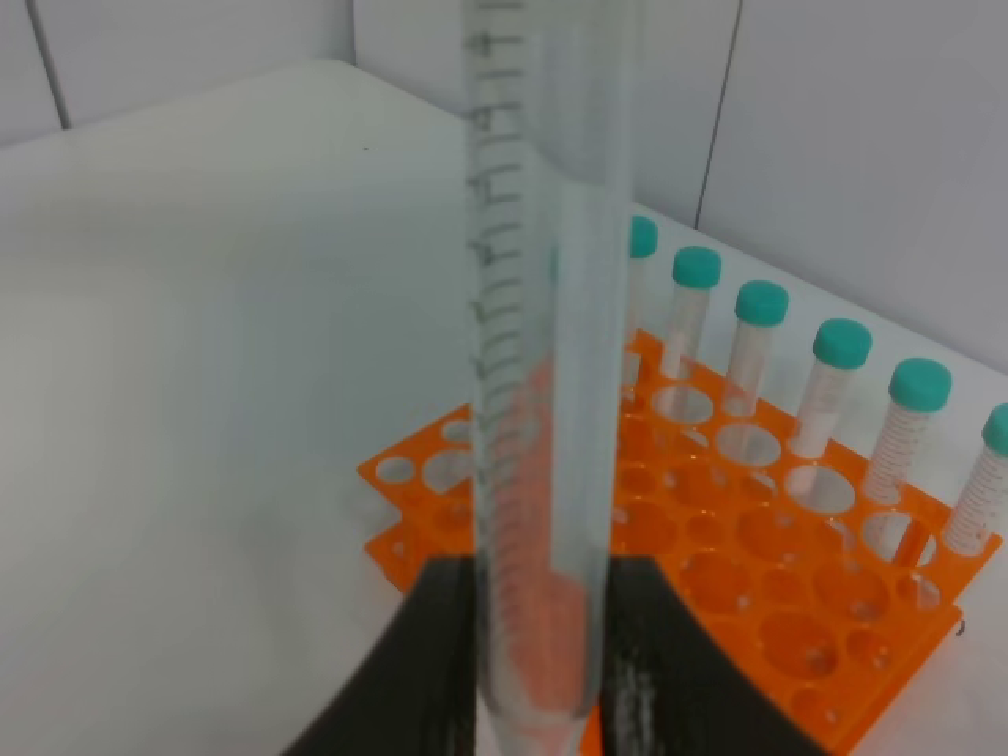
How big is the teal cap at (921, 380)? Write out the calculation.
True size ≈ 2.0 cm
Endpoints: (914, 410), (926, 360)
Apparent size = √((926 - 914)² + (410 - 360)²) = 51 px
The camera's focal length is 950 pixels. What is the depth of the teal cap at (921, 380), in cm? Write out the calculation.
Depth = focal length × true size / apparent size = 950 × 2.0 / 51 = 37.3 cm
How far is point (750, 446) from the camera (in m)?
0.41
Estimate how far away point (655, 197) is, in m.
0.68
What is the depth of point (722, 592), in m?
0.35
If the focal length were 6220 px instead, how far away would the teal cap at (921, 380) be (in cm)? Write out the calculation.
Depth = focal length × true size / apparent size = 6220 × 2.0 / 51 = 243.9 cm
